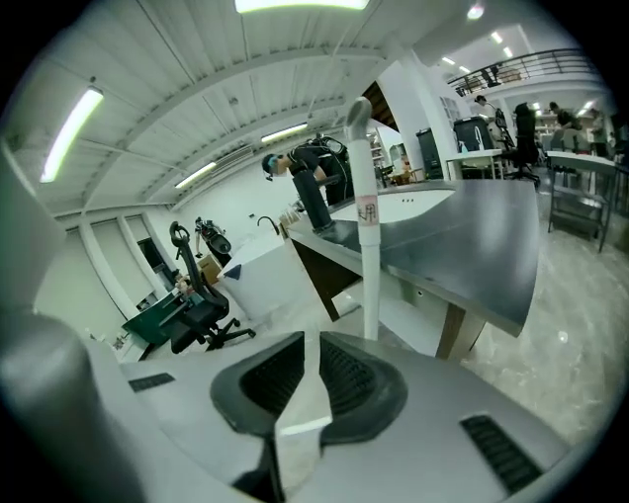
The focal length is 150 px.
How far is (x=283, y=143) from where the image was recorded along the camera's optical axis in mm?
3700

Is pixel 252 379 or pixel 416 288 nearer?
pixel 252 379

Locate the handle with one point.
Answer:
[370, 257]

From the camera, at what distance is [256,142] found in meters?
3.21

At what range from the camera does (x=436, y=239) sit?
0.15 meters

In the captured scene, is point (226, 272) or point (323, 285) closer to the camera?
point (323, 285)

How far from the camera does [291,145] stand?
3762mm

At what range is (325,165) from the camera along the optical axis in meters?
1.31

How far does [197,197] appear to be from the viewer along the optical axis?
3623 mm

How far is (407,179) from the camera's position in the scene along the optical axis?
2.48 m

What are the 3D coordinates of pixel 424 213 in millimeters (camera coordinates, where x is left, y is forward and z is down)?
(-191, 222, -67)

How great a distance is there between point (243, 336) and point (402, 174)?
3.23 m

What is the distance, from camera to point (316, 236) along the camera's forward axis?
1.170ft

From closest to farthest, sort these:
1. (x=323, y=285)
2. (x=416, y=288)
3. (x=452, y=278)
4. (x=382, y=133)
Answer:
1. (x=452, y=278)
2. (x=416, y=288)
3. (x=323, y=285)
4. (x=382, y=133)

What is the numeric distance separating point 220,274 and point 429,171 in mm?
3530

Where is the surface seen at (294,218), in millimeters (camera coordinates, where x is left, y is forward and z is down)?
(551, 4000, -890)

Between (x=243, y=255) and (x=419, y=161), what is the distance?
3346mm

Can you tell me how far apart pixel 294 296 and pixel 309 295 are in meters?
0.16
